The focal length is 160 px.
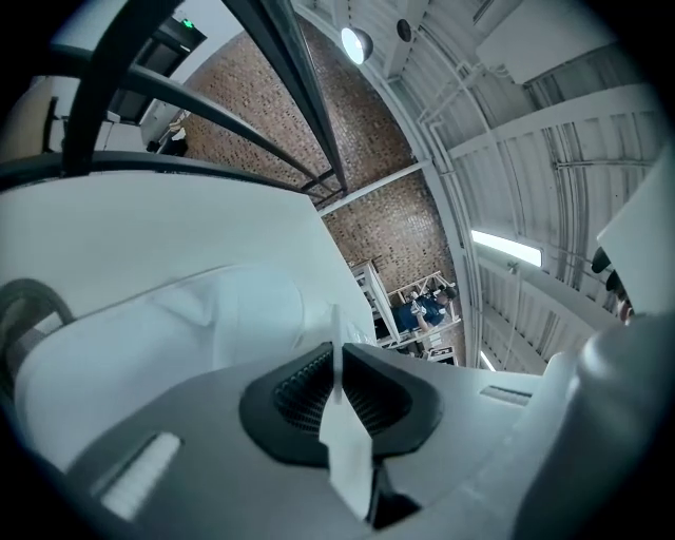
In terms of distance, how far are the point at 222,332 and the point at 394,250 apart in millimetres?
3076

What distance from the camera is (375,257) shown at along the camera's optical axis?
3.000 meters

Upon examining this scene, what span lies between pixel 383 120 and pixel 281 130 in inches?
72.75

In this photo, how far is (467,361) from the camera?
3.713m

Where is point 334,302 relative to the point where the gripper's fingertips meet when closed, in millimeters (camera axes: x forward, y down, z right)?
(276, 38, -12)

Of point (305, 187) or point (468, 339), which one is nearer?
point (305, 187)

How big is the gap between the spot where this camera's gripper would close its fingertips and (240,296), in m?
0.117

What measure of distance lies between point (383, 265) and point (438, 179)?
1.900 m

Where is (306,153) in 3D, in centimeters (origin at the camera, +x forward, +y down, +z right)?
(247.8, -199.9, -53.5)

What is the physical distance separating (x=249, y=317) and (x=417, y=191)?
3.135 m

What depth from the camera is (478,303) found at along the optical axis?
8.716 ft

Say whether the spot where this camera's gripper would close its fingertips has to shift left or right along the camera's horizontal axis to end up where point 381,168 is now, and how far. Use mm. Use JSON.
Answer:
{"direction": "right", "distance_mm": 773}

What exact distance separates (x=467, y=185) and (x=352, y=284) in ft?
9.759

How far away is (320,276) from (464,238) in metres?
3.133

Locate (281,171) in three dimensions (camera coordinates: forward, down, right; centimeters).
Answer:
(261.3, -174.0, -102.3)

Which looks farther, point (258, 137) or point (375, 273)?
point (375, 273)

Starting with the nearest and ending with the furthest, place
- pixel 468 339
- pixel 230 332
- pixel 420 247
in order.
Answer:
pixel 230 332
pixel 420 247
pixel 468 339

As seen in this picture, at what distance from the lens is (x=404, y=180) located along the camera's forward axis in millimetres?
2478

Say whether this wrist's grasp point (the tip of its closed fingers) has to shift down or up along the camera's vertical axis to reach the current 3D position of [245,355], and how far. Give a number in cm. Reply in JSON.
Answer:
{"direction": "down", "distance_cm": 3.0}

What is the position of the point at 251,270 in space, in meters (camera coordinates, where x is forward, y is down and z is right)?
(0.181, 0.007, -0.104)

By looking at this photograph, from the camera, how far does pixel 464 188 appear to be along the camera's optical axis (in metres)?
2.202

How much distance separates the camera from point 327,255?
497mm

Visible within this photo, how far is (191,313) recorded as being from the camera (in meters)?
0.095

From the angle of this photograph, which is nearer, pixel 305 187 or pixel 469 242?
pixel 305 187

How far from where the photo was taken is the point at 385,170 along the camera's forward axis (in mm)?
2470

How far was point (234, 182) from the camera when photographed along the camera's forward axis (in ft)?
0.698

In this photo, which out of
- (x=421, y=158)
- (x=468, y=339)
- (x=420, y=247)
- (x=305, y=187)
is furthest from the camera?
(x=468, y=339)
